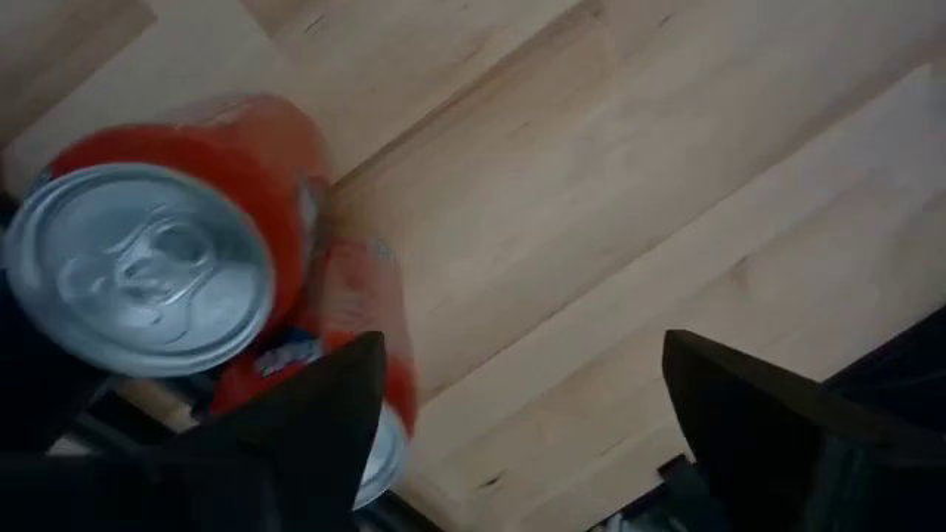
To line the gripper up with the can located at (352, 302), it needs to move 53 mm to the left.
